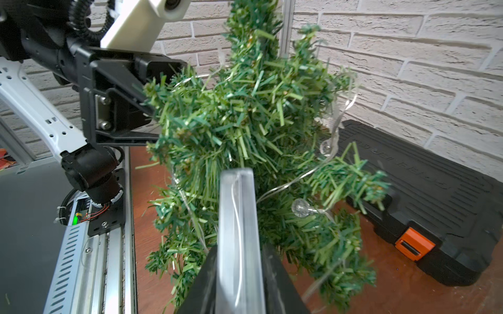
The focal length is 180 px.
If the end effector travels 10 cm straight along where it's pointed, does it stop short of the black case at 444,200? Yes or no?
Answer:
Yes.
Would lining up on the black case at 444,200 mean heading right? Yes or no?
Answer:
Yes.
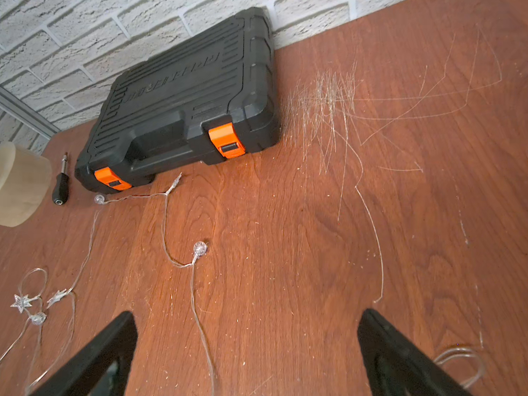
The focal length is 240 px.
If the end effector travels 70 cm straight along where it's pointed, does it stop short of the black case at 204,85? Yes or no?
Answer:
No.
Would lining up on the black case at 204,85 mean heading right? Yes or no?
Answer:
No.
